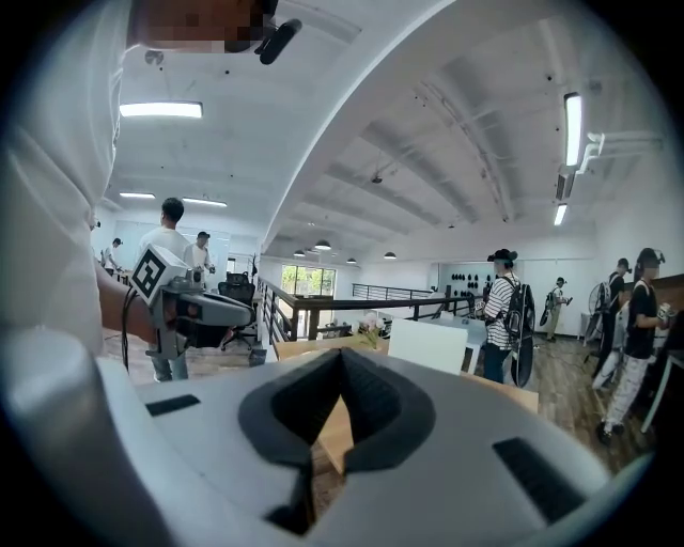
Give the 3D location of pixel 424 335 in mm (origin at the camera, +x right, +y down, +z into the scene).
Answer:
(266, 213, 463)

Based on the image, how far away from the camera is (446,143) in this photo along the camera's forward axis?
2.093 meters

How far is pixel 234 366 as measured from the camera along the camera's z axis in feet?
5.296

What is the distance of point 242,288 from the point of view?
206.1cm

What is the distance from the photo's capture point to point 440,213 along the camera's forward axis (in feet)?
16.459

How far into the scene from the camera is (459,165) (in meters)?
2.531

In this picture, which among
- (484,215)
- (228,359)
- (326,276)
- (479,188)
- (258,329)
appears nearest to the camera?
(228,359)

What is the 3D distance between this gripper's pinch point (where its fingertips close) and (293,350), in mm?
946

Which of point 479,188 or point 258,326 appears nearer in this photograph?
point 258,326

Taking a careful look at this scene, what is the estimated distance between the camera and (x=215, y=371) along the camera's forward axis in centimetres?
142.8

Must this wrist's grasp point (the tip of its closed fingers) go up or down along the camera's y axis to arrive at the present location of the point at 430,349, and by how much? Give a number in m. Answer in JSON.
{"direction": "down", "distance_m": 0.202}

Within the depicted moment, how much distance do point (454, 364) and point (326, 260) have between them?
685.7cm

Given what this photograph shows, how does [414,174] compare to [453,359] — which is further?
[414,174]

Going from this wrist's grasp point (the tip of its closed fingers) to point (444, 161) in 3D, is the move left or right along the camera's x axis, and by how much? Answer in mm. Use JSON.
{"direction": "right", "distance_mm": 2076}

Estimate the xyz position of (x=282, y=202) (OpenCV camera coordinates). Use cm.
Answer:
(-80.7, -92.0, 202.6)

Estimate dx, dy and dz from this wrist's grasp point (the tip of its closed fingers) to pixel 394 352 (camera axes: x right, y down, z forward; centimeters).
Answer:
(19.3, 23.7, 41.0)

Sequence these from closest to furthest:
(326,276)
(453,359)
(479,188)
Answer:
1. (453,359)
2. (479,188)
3. (326,276)

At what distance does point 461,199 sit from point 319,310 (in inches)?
196.84

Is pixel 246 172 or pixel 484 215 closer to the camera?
pixel 246 172

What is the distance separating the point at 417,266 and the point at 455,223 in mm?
2408

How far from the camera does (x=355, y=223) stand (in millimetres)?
6474

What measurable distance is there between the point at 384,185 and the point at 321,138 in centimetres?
360.1

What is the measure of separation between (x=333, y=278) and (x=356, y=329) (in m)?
6.487

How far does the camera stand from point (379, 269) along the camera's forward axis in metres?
7.647

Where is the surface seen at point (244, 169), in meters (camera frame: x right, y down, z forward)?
(-2.451, -2.525, 3.282)

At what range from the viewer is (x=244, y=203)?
15.503 feet

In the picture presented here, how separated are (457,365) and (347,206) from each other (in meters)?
5.607
